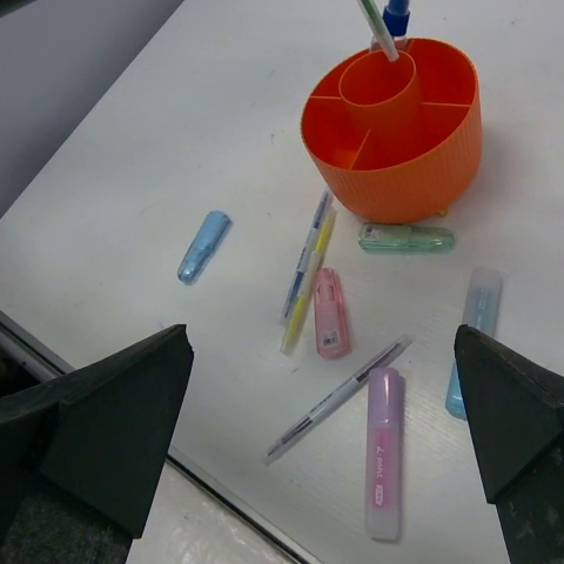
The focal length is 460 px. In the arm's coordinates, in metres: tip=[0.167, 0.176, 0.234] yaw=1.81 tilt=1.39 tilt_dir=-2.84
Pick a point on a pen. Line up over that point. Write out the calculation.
Pen: pixel (330, 404)
Spot straight below the gripper: (440, 445)
Gap right in the image ≈ -0.083 m
Gap up in the image ≈ 0.035 m
Image right, in the arm's axes = (cos(yaw), sin(yaw)) = (cos(1.81), sin(1.81)) = (-0.237, 0.972)
Image up, in the arm's axes = (-sin(yaw), cos(yaw)) = (-0.972, -0.237)
Move = gap right × image right + gap up × image up = -0.083 × (-0.237, 0.972) + 0.035 × (-0.972, -0.237) = (-0.014, -0.089) m
Target = tip + move = (0.167, 0.176) + (-0.014, -0.089) = (0.153, 0.087) m
Length of the move = √((-0.014)² + (-0.089)²) = 0.090 m
Lined up already (within 0.02 m)? 0.090 ≥ 0.02, so no
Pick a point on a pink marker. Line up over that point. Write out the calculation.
Pink marker: pixel (384, 381)
Spot straight below the gripper: (440, 445)
Gap right in the image ≈ -0.035 m
Gap up in the image ≈ 0.047 m
Image right, in the arm's axes = (cos(yaw), sin(yaw)) = (cos(1.81), sin(1.81)) = (-0.237, 0.972)
Image up, in the arm's axes = (-sin(yaw), cos(yaw)) = (-0.972, -0.237)
Move = gap right × image right + gap up × image up = -0.035 × (-0.237, 0.972) + 0.047 × (-0.972, -0.237) = (-0.037, -0.045) m
Target = tip + move = (0.167, 0.176) + (-0.037, -0.045) = (0.130, 0.131) m
Length of the move = √((-0.037)² + (-0.045)²) = 0.058 m
Lined up already (within 0.02 m)? 0.058 ≥ 0.02, so no
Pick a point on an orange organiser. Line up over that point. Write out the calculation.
Orange organiser: pixel (390, 129)
Spot straight below the gripper: (440, 445)
Gap right in the image ≈ 0.000 m
Gap up in the image ≈ 0.220 m
Image right, in the arm's axes = (cos(yaw), sin(yaw)) = (cos(1.81), sin(1.81)) = (-0.237, 0.972)
Image up, in the arm's axes = (-sin(yaw), cos(yaw)) = (-0.972, -0.237)
Move = gap right × image right + gap up × image up = 0.000 × (-0.237, 0.972) + 0.220 × (-0.972, -0.237) = (-0.214, -0.052) m
Target = tip + move = (0.167, 0.176) + (-0.214, -0.052) = (-0.047, 0.124) m
Length of the move = √((-0.214)² + (-0.052)²) = 0.220 m
Lined up already (within 0.02 m)? 0.220 ≥ 0.02, so no
